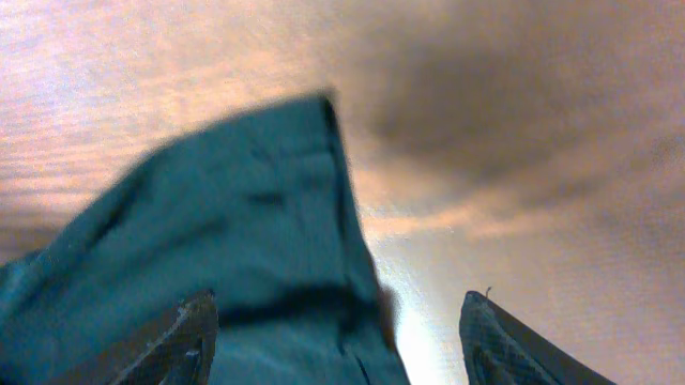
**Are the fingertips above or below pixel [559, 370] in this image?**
The fingertips appear above pixel [559, 370] in the image.

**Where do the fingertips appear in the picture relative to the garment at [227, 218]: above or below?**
The fingertips appear below the garment at [227, 218] in the picture.

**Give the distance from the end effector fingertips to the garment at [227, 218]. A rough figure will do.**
It measures 14 cm.

